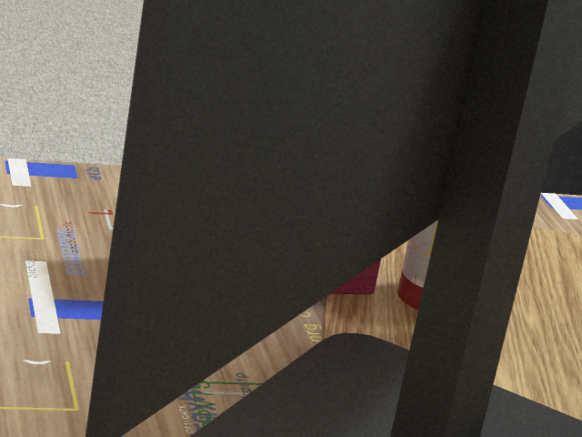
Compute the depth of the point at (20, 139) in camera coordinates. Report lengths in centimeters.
The point at (20, 139) sits about 272.2 cm away.
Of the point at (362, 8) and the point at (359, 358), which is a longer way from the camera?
The point at (359, 358) is deeper.
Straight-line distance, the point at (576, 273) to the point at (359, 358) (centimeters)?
Close to 23.1 cm.
